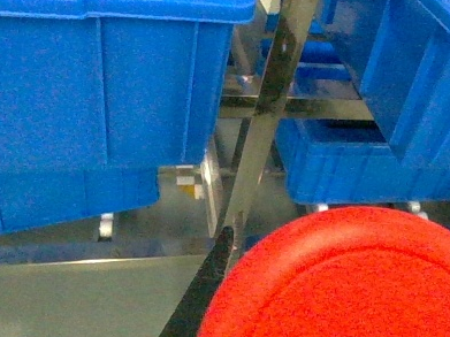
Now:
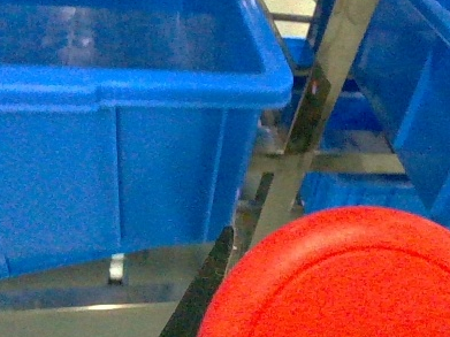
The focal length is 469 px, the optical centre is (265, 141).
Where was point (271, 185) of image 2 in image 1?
[248, 131]
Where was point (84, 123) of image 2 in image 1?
[72, 32]
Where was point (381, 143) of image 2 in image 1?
[350, 91]
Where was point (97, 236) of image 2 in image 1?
[85, 152]
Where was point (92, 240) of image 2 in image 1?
[81, 157]
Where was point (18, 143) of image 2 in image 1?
[15, 49]
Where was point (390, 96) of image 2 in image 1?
[357, 46]
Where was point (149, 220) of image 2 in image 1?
[131, 135]
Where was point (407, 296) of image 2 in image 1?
on the gripper
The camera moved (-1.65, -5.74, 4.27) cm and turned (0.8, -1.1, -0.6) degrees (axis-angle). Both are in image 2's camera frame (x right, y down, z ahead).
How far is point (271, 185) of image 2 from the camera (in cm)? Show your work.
Same point in image 1: (248, 131)
Lens distortion: small
With the camera's turn undone = (248, 131) rotated by (-0.8, 1.1, 0.6) degrees = (257, 137)
Disparity in y = 137 - 185 = -48 px
Pixels from centre = 137 - 141 = -4 px
Depth = (focal length * move down - pixels from centre * move ahead) / disparity = (469 * (-5.74) - (-4) * 4.27) / (-48) = (-2692.06 - (-17.08)) / (-48) = -2674.98 / (-48) = 55.7 cm
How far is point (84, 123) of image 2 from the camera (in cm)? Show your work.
Same point in image 1: (72, 32)
Lens distortion: small
With the camera's turn undone = (72, 32) rotated by (-0.8, 1.1, 0.6) degrees = (84, 38)
Disparity in y = 38 - 123 = -85 px
Pixels from centre = 38 - 141 = -103 px
Depth = (focal length * move down - pixels from centre * move ahead) / disparity = (469 * (-5.74) - (-103) * 4.27) / (-85) = (-2692.06 - (-439.81)) / (-85) = -2252.25 / (-85) = 26.5 cm
